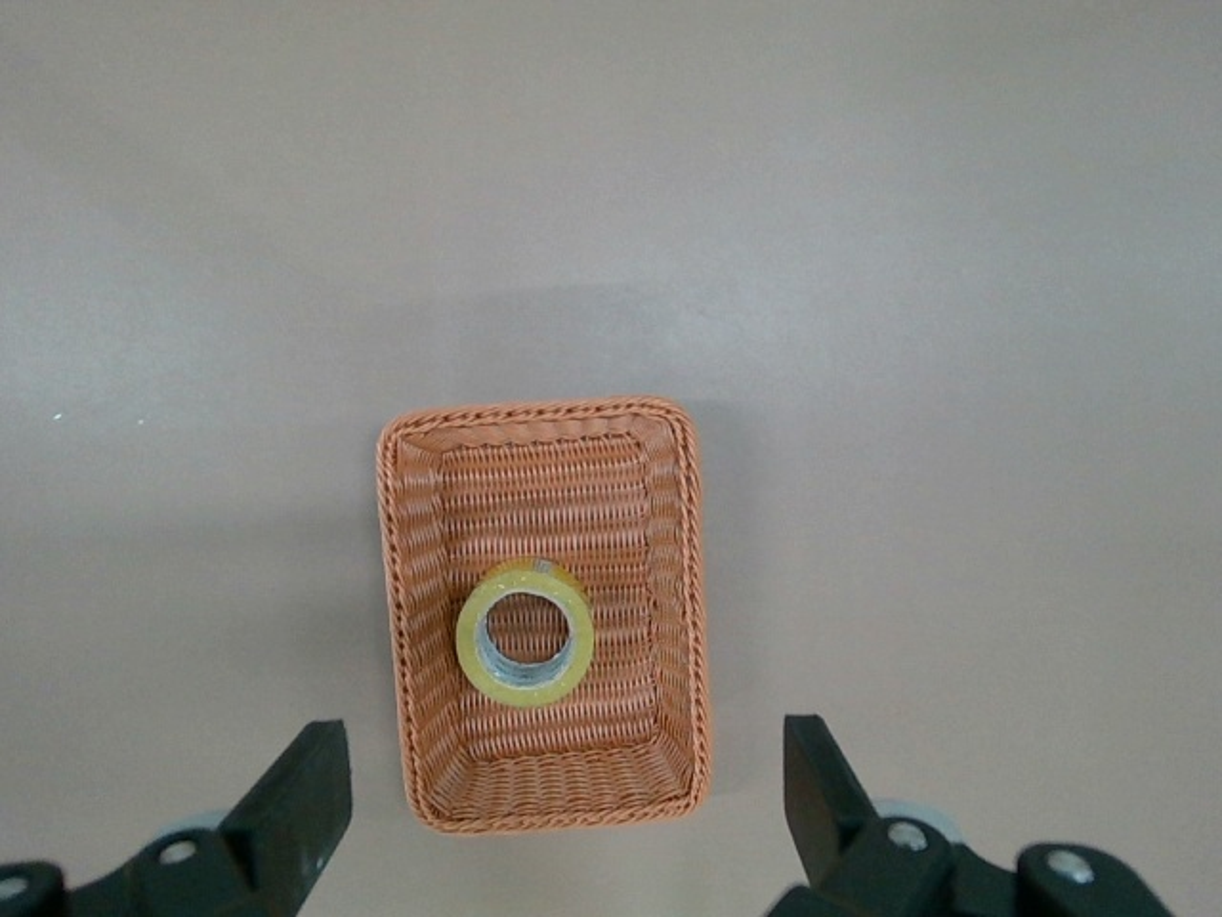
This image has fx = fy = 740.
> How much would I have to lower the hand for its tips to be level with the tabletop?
About 460 mm.
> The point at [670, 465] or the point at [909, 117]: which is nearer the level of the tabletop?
The point at [909, 117].
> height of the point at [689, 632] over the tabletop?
About 55 mm.
